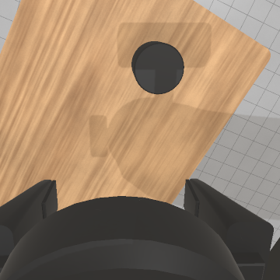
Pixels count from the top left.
Seen from the camera, the cylinder at (157, 67) lies at a depth of 244 millimetres.
To point right at the cylinder at (157, 67), I need to shift 31 millimetres to the right and 52 millimetres up.
